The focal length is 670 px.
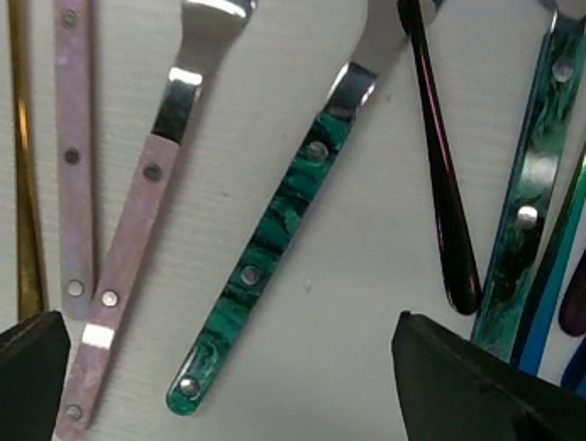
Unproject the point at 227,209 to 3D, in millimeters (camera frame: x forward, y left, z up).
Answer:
(229, 23, 4)

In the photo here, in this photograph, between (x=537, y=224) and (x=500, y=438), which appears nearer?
(x=500, y=438)

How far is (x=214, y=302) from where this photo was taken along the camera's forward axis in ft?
0.76

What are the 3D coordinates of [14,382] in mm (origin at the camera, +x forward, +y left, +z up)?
(110, 48, -28)

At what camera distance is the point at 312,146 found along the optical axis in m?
0.21

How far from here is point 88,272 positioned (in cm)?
22.9

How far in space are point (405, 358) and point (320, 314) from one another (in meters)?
0.09

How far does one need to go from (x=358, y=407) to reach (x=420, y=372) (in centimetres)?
11.1

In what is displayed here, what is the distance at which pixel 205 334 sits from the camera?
22.6cm

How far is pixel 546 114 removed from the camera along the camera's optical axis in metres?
0.22

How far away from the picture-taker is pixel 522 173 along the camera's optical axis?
0.22 metres

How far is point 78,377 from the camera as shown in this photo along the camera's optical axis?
0.23 metres

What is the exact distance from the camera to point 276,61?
0.22m

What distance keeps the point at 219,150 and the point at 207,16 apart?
0.146ft

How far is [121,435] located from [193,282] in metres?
0.06

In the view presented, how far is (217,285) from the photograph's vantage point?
23.1 cm

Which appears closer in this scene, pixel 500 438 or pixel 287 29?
pixel 500 438

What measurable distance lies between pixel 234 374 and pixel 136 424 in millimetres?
42

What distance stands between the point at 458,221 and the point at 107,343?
0.13 metres

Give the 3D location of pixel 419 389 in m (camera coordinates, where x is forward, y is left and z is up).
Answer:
(0.130, -0.024, -0.032)
